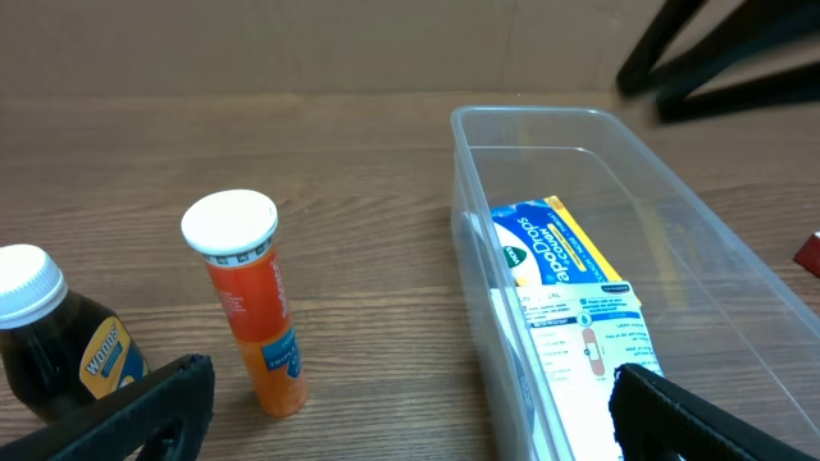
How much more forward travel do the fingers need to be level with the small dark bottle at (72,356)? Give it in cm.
Approx. 6.5 cm.
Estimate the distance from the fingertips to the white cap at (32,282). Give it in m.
roughly 0.160 m
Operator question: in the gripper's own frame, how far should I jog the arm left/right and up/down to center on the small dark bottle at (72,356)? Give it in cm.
Shift 14.6 cm left and 5.5 cm down.
